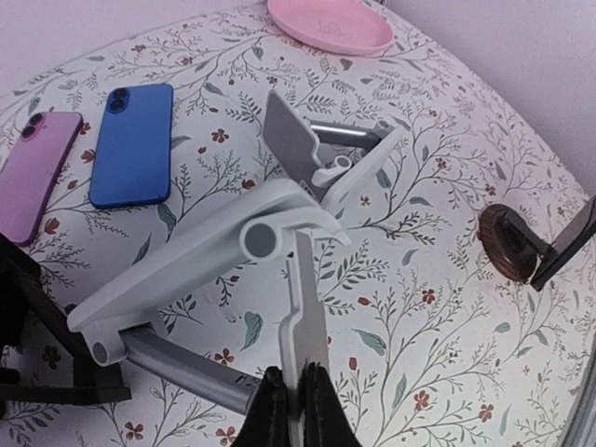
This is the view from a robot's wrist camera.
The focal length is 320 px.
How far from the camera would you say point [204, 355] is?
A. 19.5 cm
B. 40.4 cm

A

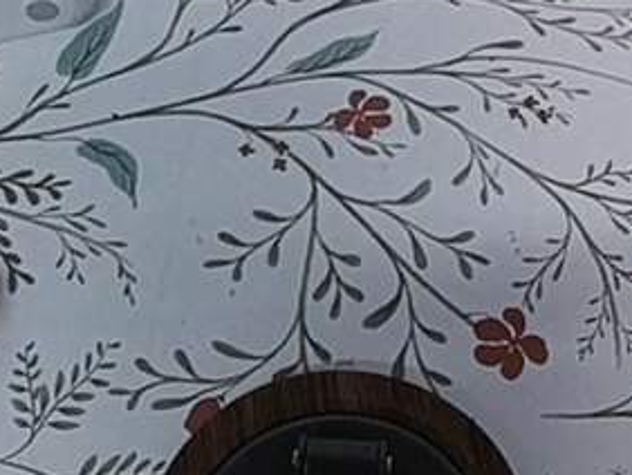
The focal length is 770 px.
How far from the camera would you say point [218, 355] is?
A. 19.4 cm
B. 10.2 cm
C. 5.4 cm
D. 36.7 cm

A

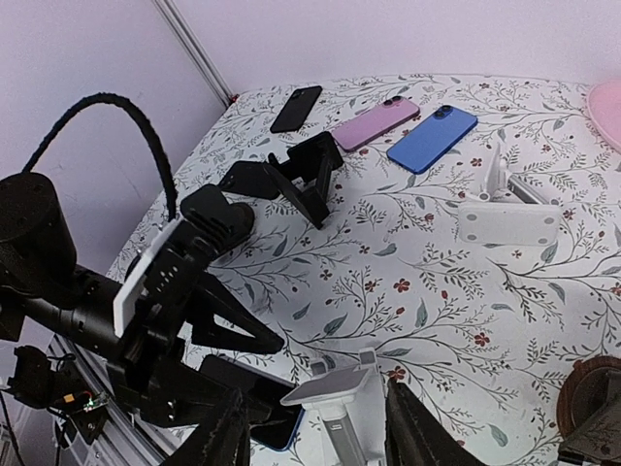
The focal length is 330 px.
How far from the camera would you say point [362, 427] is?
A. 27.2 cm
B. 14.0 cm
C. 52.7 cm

A

